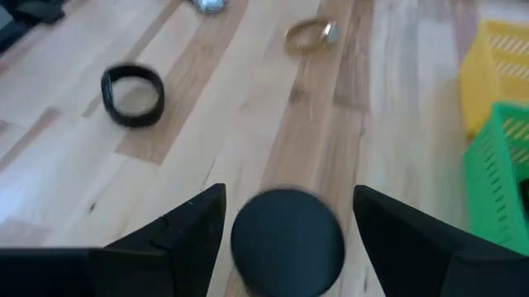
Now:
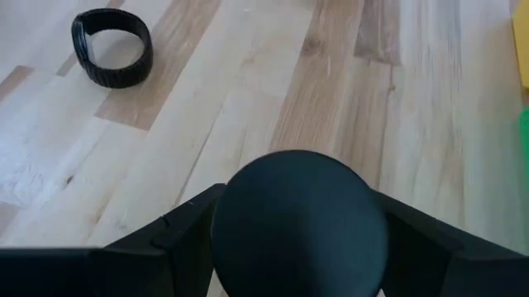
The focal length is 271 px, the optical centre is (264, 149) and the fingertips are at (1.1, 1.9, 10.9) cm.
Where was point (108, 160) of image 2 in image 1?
[126, 190]
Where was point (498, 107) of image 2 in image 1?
[446, 149]
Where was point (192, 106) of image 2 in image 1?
[197, 144]
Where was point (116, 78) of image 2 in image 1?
[134, 120]
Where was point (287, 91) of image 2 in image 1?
[276, 134]
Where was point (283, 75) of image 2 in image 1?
[273, 120]
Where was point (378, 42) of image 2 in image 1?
[352, 93]
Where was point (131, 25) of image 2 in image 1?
[147, 77]
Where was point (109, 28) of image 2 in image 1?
[128, 77]
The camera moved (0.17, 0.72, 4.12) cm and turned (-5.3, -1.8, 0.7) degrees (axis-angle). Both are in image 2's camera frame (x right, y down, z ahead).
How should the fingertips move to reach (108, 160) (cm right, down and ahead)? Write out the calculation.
Match in image 1: (126, 190)
Lens distortion: small
Without the rotation = (126, 190) rotated by (5.3, 1.8, -0.7) degrees = (138, 166)
Parallax in x = 138 - 108 = 30 px
Pixels from centre = 138 - 264 = -126 px
Depth = (focal length × move right - pixels from centre × move ahead) / parallax = (271 × 0.17 - (-126) × 4.12) / 30 = (46.07 - (-519.12)) / 30 = 565.19 / 30 = 18.8 cm
Right of the camera = (x - centre x) × depth / focal length = (108 - 264) × 18.8 / 271 = -10.8 cm
Down from the camera = (y - centre y) × depth / focal length = (160 - 149) × 18.8 / 271 = 0.8 cm
Offset = (right, down, depth) - fingertips = (-10.8, 0.8, 18.8) - (1.1, 1.9, 10.9) = (-11.9, -1.1, 7.9) cm
Between the fingers? no
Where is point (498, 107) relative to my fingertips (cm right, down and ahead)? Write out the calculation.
Match in image 1: (446, 149)
Lens distortion: small
Without the rotation = (446, 149) rotated by (5.3, 1.8, -0.7) degrees = (459, 121)
Parallax in x = 459 - 498 = -39 px
Pixels from centre = 459 - 264 = 195 px
Depth = (focal length × move right - pixels from centre × move ahead) / parallax = (271 × 0.17 - 195 × 4.12) / (-39) = (46.07 - 803.4) / (-39) = -757.33 / (-39) = 19.4 cm
Right of the camera ≈ 17.0 cm
Down from the camera ≈ -3.1 cm
Offset = (right, down, depth) - fingertips = (17.0, -3.1, 19.4) - (1.1, 1.9, 10.9) = (15.9, -5.0, 8.5) cm
Between the fingers? no
